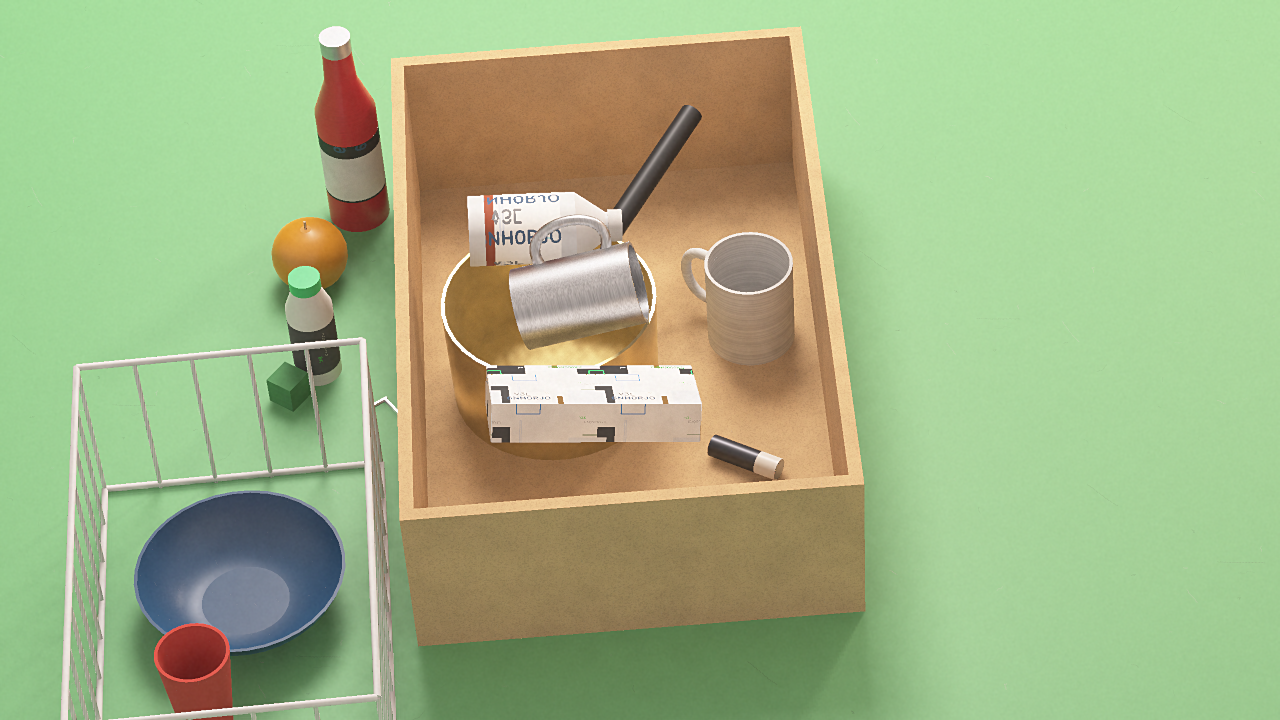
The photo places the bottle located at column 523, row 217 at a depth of 11.0ft.
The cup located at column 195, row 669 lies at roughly 10.4ft from the camera.
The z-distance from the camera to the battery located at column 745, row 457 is 10.9ft.
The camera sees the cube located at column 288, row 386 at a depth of 11.2ft.
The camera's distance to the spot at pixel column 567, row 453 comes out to 11.0ft.
